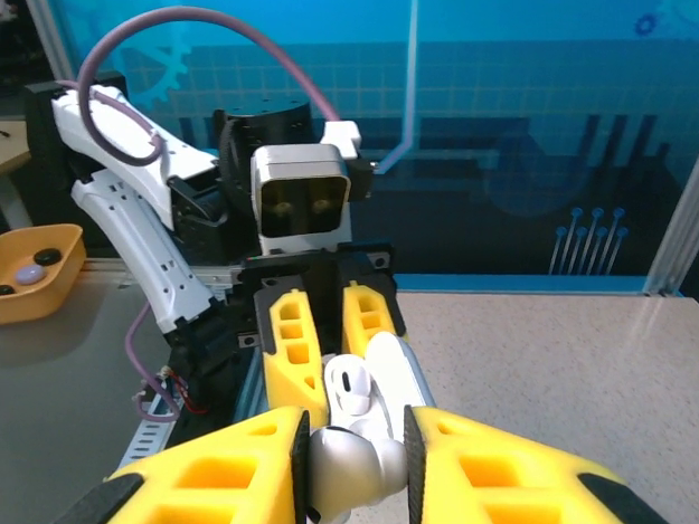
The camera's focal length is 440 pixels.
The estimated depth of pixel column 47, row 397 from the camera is 607 mm.
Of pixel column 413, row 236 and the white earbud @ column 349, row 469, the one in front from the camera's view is the white earbud @ column 349, row 469.
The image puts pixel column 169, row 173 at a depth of 383 mm.
